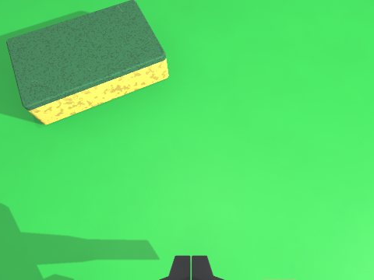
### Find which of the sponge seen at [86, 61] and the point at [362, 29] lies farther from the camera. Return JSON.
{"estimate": "point at [362, 29]"}

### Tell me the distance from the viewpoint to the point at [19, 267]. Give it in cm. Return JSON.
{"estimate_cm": 17.4}

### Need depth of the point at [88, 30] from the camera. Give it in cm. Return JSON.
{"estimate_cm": 22.0}

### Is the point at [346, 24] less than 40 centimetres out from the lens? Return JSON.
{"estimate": true}

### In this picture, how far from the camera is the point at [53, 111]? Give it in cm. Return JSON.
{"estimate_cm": 20.6}

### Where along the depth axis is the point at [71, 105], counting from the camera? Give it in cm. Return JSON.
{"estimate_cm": 20.9}

